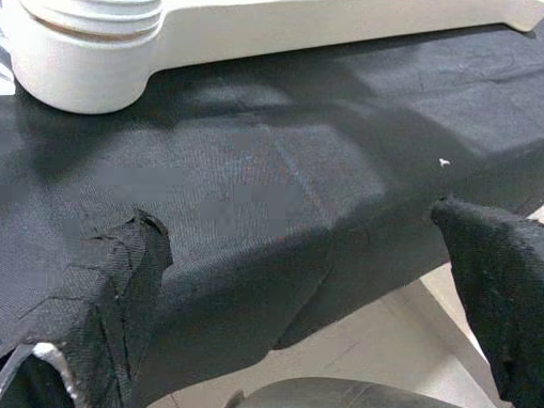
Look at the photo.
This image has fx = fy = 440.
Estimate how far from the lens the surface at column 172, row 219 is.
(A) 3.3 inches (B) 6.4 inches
(B) 6.4 inches

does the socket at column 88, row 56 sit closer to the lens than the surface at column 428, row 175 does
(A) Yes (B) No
(A) Yes

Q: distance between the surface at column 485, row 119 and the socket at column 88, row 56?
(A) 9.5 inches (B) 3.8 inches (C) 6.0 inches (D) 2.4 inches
(A) 9.5 inches

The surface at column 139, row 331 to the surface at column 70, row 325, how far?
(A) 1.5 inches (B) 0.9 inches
(B) 0.9 inches

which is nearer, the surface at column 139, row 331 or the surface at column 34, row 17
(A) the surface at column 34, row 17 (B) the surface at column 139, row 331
(B) the surface at column 139, row 331

